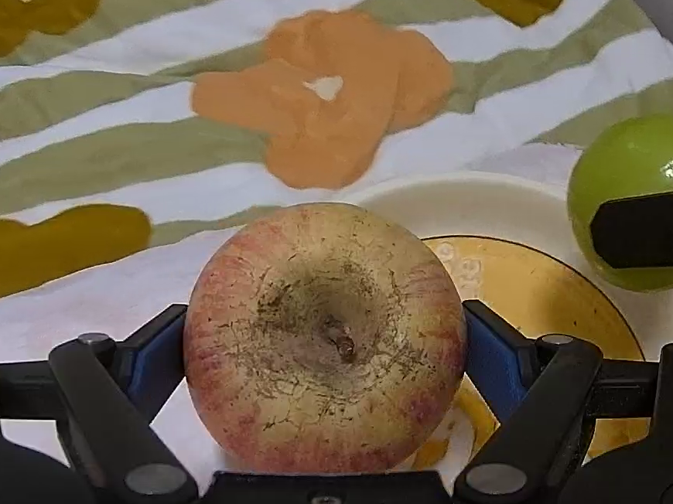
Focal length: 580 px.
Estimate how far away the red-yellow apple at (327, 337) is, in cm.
13.0
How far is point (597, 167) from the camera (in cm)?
15.6
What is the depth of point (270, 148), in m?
0.563
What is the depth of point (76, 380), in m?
0.086
